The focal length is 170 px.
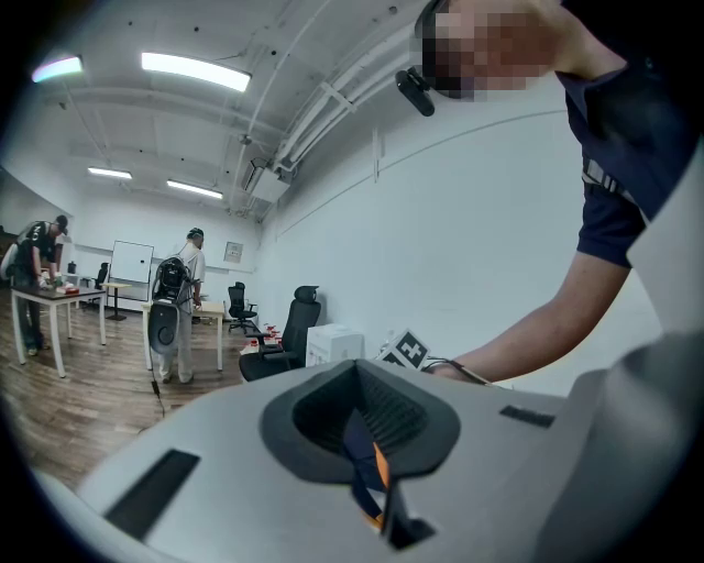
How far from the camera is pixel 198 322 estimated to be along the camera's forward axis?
324.3cm

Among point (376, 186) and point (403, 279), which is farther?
point (376, 186)

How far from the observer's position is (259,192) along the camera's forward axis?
2.743 metres

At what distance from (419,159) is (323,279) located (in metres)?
1.324

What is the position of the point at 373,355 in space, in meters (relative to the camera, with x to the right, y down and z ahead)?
(0.155, 0.517, 1.068)

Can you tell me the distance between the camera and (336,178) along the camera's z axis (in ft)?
5.744

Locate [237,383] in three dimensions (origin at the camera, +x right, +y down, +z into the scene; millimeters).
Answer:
(-1269, 1156, 1465)

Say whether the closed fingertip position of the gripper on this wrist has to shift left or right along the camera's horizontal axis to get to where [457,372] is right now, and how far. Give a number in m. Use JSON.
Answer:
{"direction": "right", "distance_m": 0.156}

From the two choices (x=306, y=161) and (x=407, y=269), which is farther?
(x=306, y=161)

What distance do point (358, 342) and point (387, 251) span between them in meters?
0.668

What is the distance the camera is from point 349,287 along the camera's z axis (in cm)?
135.6

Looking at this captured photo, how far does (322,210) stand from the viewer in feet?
6.152

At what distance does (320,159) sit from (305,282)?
6.172 feet

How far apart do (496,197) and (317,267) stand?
1.622 m

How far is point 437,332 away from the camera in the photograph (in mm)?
785

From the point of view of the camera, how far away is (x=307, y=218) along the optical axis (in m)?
2.181

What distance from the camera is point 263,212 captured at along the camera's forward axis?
4270 mm

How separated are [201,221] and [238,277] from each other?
1888mm

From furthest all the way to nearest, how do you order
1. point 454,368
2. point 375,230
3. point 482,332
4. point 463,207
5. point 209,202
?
point 209,202
point 375,230
point 463,207
point 482,332
point 454,368

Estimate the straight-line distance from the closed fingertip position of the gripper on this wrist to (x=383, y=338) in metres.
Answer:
1.001

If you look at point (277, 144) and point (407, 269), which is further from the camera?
point (277, 144)

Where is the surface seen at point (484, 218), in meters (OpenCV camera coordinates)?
(0.655, -0.303, 0.656)

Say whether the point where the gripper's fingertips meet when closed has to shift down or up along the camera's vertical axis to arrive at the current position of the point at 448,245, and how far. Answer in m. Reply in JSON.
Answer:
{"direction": "up", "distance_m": 0.235}

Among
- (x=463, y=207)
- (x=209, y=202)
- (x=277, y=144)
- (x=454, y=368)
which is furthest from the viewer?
(x=209, y=202)

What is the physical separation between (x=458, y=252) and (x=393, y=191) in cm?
66.5

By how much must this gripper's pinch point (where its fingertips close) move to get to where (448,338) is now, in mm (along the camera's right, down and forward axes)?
(480, 238, 627)

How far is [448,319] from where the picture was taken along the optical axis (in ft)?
2.472
